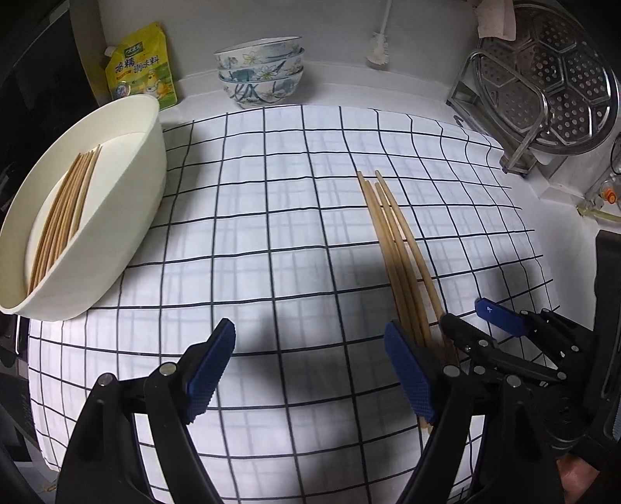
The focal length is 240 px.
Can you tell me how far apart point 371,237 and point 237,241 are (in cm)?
11.4

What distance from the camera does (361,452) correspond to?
125 mm

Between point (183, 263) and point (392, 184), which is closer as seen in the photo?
point (183, 263)

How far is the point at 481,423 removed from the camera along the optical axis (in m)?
0.129

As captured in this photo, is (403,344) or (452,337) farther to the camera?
(452,337)

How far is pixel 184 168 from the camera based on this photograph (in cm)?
22.3

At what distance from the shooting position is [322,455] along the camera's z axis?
0.123 meters

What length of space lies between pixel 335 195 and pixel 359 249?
5.9 centimetres

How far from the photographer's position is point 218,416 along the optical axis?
0.427ft

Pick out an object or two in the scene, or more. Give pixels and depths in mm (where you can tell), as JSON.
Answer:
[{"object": "perforated steel steamer plate", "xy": [559, 81]}, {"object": "metal rack", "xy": [500, 101]}, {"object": "yellow seasoning pouch", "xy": [142, 65]}, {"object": "long cream oval tub", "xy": [128, 216], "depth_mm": 140}, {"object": "white counter", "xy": [550, 216]}]

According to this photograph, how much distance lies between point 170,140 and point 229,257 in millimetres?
196

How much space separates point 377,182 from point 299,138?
0.339ft

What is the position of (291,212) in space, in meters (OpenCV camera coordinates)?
(-0.017, -0.041, 0.206)

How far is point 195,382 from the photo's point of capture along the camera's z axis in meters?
0.069

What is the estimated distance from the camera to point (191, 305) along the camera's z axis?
0.164m

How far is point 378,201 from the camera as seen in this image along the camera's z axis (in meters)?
0.218

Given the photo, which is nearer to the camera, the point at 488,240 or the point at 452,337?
the point at 452,337

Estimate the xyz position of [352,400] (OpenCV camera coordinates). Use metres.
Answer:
(0.029, 0.098, 0.143)
